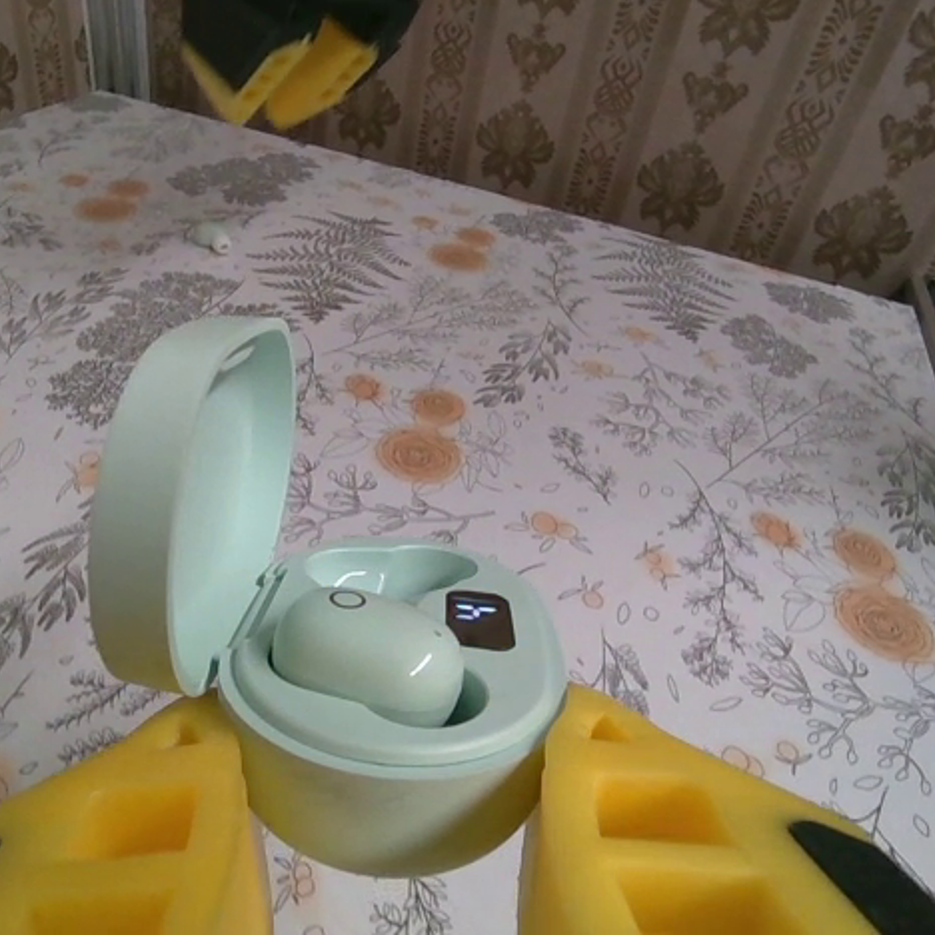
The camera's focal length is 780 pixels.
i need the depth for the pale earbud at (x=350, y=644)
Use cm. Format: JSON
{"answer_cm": 8.1}
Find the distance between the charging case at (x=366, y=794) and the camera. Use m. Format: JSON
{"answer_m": 0.073}
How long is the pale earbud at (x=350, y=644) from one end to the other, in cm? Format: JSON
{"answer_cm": 2.0}
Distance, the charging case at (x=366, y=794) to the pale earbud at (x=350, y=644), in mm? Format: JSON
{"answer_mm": 15}
